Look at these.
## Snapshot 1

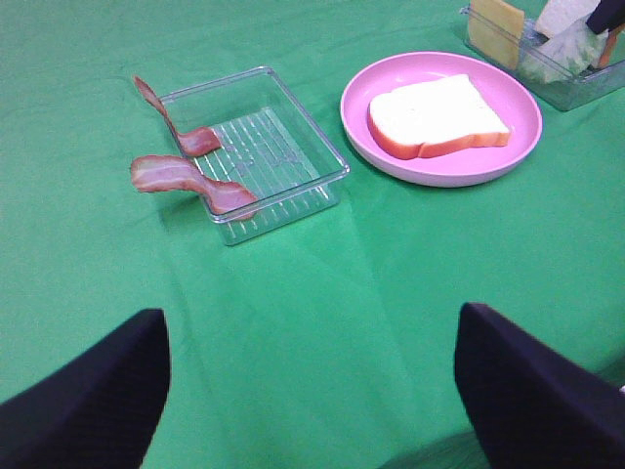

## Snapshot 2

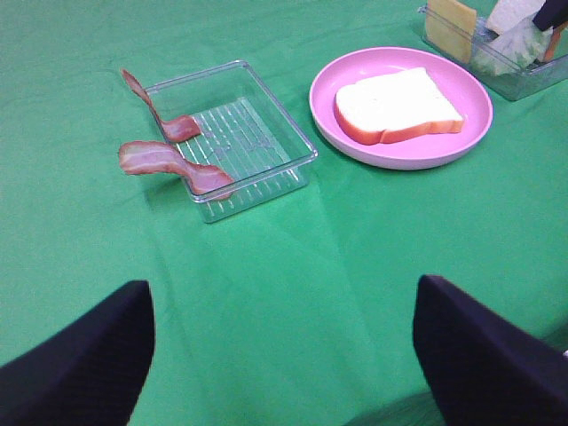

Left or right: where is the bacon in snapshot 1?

left

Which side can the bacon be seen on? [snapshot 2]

left

